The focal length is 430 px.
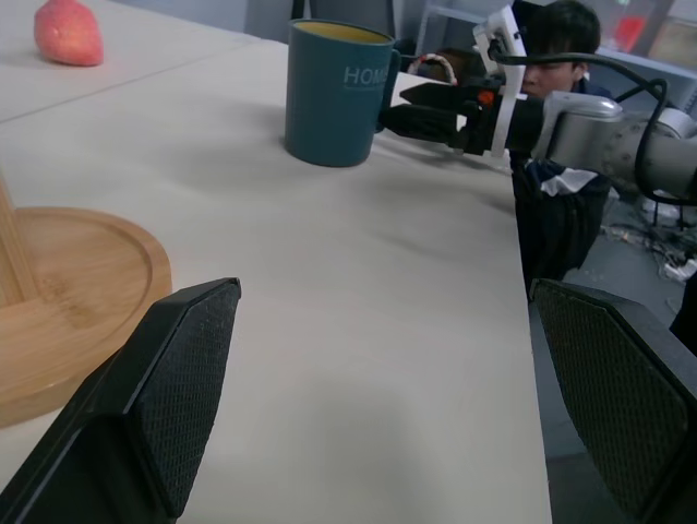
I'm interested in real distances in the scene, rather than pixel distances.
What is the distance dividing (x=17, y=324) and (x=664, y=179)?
421mm

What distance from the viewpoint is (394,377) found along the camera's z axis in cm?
19.0

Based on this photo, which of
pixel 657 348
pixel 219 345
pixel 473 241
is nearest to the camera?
pixel 657 348

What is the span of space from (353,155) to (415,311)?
6.84 inches

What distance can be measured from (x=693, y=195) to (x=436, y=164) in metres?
0.20

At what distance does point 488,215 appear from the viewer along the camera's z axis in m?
0.34

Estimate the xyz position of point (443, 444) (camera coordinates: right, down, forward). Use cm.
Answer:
(3.7, 7.1, 16.7)

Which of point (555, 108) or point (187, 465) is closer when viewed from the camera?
point (187, 465)

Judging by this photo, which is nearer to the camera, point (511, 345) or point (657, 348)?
point (657, 348)

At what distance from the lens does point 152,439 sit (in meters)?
0.06

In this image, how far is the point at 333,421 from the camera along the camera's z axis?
16.6 cm

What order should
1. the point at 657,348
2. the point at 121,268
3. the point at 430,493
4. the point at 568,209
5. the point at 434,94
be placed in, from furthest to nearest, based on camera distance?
1. the point at 568,209
2. the point at 434,94
3. the point at 121,268
4. the point at 430,493
5. the point at 657,348

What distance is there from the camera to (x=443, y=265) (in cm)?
27.0

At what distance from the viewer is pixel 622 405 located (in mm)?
70

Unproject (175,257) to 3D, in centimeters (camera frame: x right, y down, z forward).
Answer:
(-9.5, -0.3, 23.4)

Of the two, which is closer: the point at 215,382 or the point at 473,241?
the point at 215,382

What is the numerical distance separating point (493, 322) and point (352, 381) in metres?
0.10

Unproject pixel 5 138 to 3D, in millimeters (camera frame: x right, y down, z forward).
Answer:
(-247, -90, 306)

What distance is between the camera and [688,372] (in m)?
0.06

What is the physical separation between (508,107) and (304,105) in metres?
0.18

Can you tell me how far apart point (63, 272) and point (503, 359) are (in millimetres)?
214

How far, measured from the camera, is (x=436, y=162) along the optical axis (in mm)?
406

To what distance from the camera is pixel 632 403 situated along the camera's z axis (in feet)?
0.22
